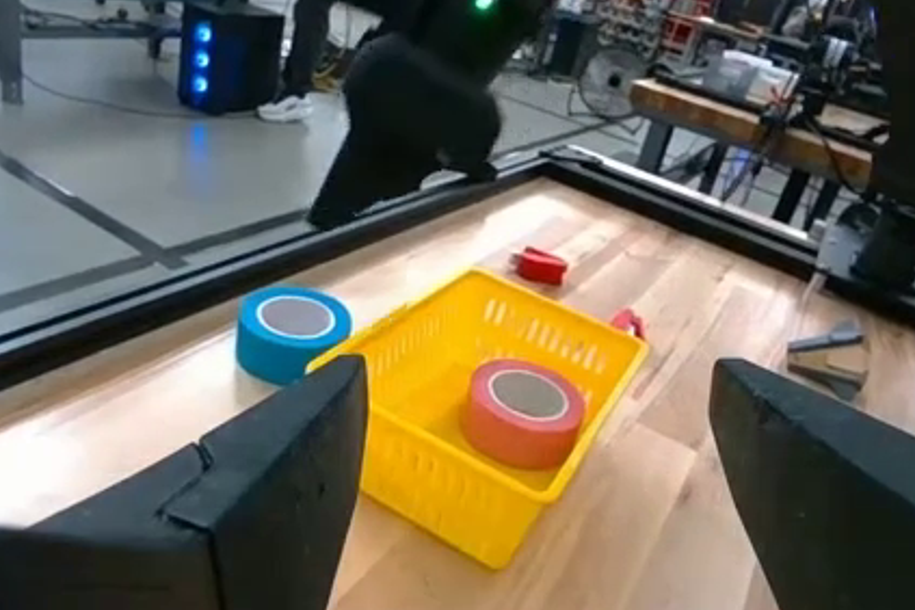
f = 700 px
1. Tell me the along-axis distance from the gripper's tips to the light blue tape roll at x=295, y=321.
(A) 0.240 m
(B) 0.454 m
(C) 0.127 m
(A) 0.240 m
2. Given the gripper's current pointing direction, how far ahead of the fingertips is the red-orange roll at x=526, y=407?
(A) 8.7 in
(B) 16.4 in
(A) 8.7 in
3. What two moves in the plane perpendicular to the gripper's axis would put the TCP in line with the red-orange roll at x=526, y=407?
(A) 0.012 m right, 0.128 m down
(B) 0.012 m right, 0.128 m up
(A) 0.012 m right, 0.128 m down
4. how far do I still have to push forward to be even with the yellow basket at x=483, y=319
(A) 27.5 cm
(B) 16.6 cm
(A) 27.5 cm
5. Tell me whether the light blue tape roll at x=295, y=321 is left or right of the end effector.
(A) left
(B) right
(A) left
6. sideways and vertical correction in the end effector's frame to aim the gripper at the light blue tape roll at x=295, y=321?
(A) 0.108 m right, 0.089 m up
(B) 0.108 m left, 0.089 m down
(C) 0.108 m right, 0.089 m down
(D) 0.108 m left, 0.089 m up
(B) 0.108 m left, 0.089 m down
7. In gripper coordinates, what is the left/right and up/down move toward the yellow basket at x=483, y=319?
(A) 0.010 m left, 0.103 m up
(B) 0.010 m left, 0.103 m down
(B) 0.010 m left, 0.103 m down
